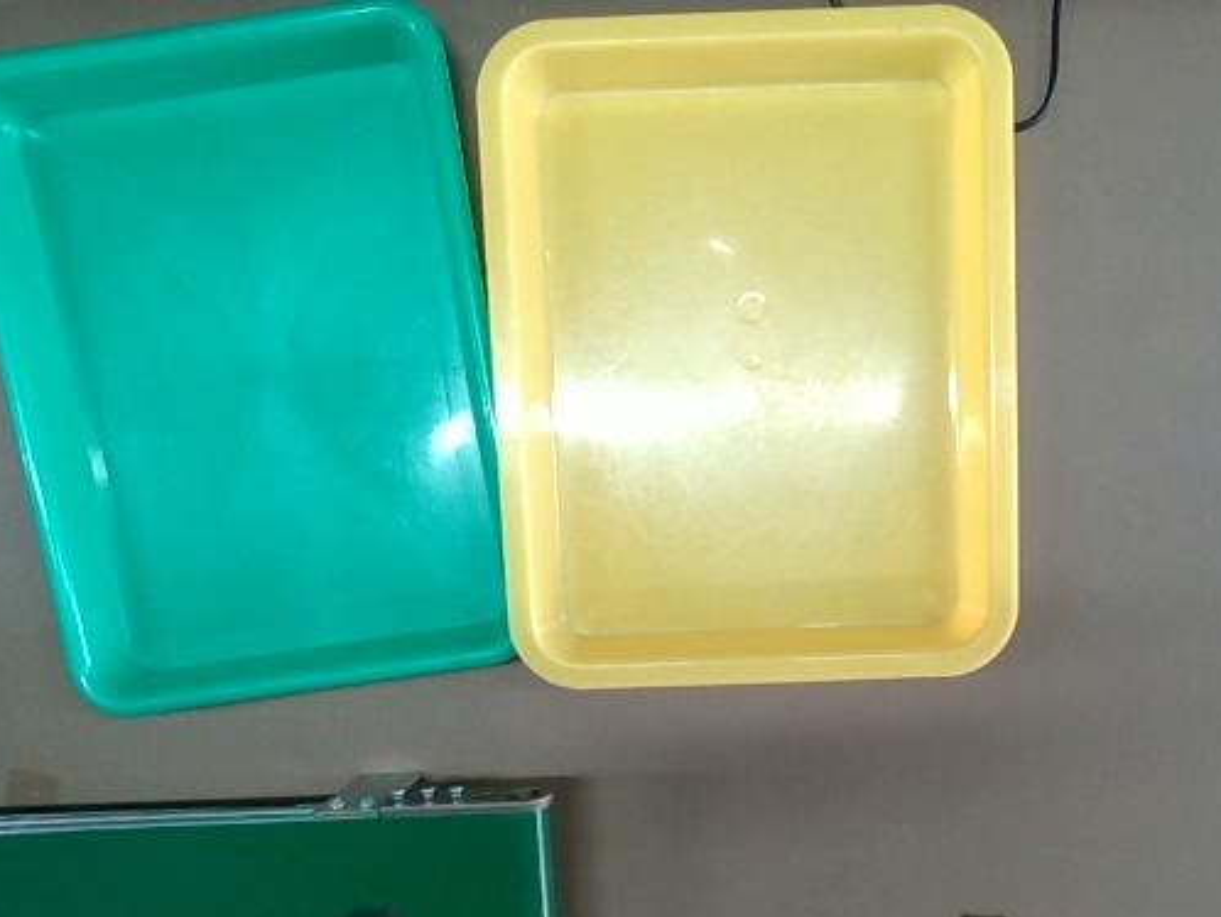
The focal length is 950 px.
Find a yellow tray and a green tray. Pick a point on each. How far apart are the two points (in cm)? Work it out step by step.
Yellow tray: at (749, 209), depth ≈ 49.7 cm
Green tray: at (219, 219), depth ≈ 49.8 cm
Gap in the image plane ≈ 28.0 cm
Depth gap = 49.8 - 49.7 = 0.1 cm
Total distance = sqrt(gap in the image plane^2 + depth gap^2) = sqrt(28.0^2 + 0.1^2) = 28.0 cm
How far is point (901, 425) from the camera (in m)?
0.509
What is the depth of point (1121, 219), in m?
0.499
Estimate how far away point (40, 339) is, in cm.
49.3
